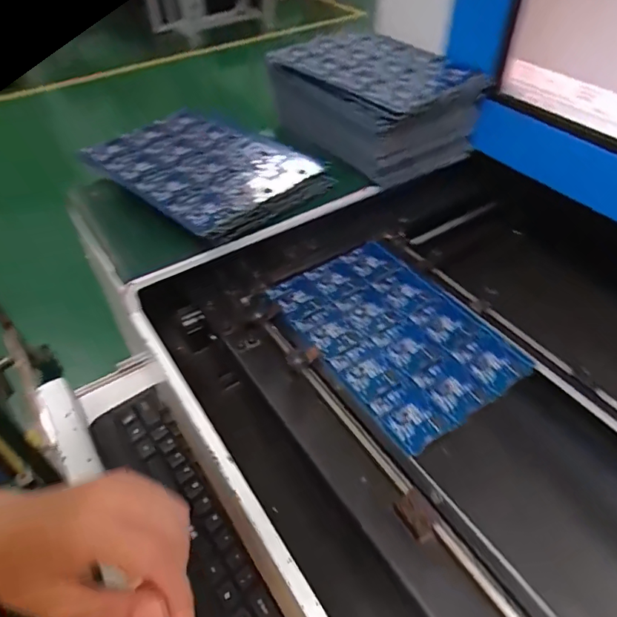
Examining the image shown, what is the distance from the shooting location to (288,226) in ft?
1.502

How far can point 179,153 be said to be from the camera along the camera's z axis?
0.462 m

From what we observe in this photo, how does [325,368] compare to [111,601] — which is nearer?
[111,601]

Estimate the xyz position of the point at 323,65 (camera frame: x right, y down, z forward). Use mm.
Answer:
(16, -256, 508)

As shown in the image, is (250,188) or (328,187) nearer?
(250,188)

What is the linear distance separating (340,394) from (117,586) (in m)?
0.186

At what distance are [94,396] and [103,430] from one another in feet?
0.211

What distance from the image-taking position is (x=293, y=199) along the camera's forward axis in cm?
43.7

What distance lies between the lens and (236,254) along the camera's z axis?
44.7cm

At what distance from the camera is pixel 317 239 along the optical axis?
483 millimetres

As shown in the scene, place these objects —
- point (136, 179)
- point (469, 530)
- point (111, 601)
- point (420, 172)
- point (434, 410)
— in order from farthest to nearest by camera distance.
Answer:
point (420, 172) → point (136, 179) → point (434, 410) → point (469, 530) → point (111, 601)

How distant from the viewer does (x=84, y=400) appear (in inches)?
22.62

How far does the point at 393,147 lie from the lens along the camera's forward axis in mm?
472

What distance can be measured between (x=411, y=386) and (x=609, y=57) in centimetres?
34.1

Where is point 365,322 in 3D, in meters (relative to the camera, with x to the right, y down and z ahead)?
(0.049, 0.012, 0.408)

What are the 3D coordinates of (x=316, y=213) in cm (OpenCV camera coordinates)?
(0.8, -9.2, 46.8)

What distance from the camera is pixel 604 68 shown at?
0.429 meters

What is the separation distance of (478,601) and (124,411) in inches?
15.95

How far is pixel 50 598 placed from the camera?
0.790 ft

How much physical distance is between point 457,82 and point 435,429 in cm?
33.3

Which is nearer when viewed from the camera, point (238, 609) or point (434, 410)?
point (434, 410)

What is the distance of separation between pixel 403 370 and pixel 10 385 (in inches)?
45.88

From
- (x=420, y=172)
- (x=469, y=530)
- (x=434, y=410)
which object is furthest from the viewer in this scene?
(x=420, y=172)
